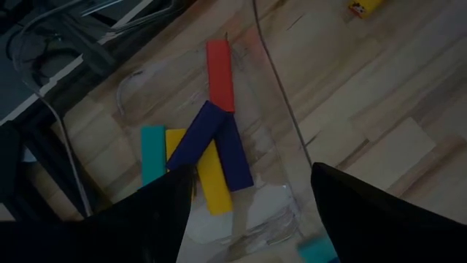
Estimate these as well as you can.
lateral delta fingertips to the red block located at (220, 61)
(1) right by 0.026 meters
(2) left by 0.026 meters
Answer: 2
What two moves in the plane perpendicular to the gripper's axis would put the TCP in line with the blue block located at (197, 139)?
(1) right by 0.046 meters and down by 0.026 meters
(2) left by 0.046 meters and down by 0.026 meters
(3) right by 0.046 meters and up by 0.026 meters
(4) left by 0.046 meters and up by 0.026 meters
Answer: 2
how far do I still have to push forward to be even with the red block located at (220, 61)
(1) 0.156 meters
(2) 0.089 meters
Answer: 1
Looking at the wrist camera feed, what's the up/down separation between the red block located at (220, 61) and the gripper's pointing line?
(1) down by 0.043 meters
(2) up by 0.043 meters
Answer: 2
